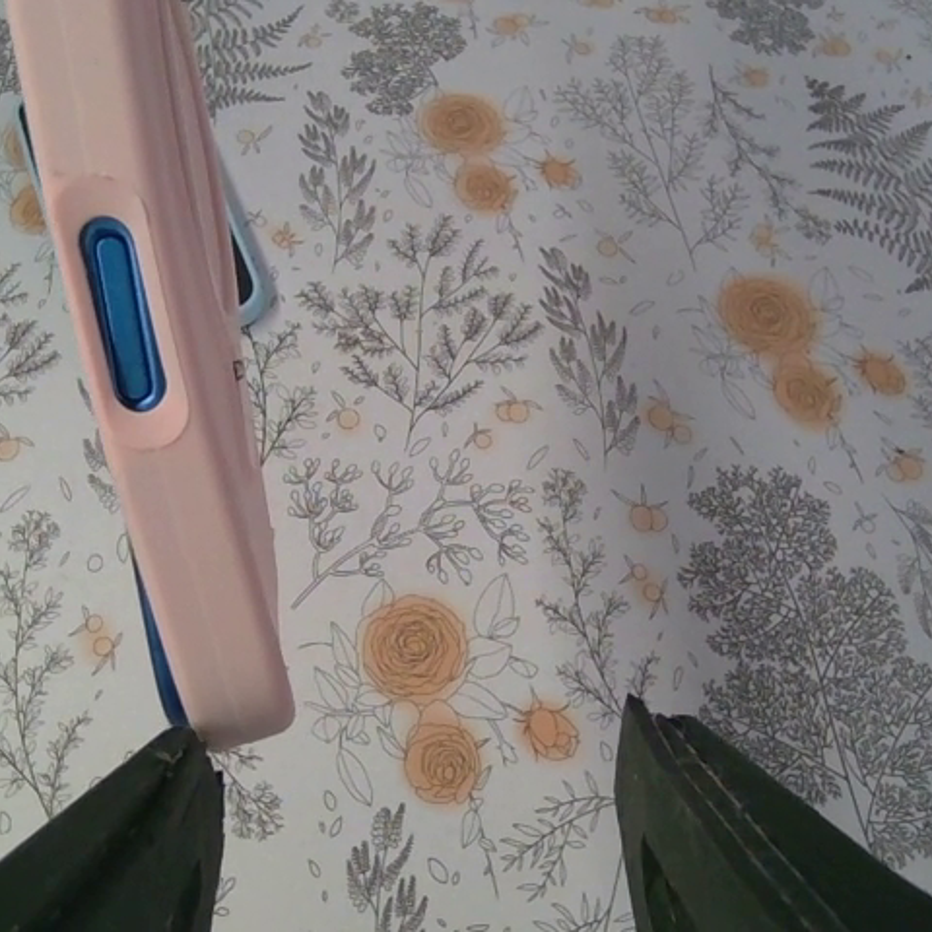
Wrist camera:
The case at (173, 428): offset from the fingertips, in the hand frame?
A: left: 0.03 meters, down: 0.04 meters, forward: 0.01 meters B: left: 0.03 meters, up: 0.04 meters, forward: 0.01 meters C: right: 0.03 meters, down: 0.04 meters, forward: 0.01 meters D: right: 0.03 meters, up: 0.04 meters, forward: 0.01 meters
B
